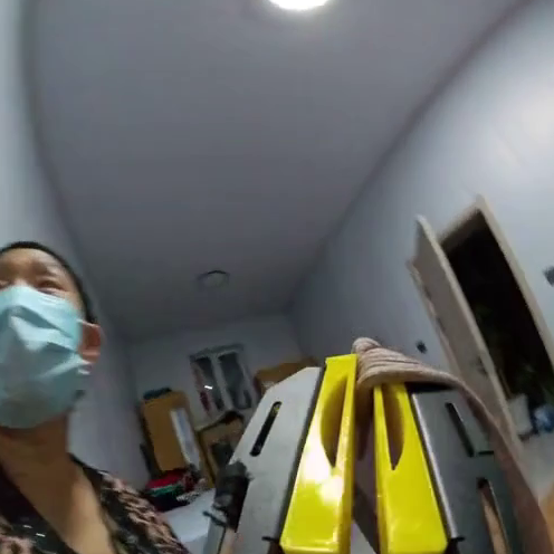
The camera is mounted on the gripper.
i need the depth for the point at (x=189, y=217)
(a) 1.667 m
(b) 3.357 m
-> b
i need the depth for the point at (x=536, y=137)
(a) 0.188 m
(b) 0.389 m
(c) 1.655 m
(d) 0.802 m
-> c
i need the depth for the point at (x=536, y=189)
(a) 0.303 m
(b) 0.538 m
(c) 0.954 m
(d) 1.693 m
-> d
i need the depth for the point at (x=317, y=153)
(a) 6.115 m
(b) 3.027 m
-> b
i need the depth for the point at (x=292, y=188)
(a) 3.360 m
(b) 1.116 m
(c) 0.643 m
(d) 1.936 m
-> a
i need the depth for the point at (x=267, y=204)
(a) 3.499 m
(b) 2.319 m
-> a
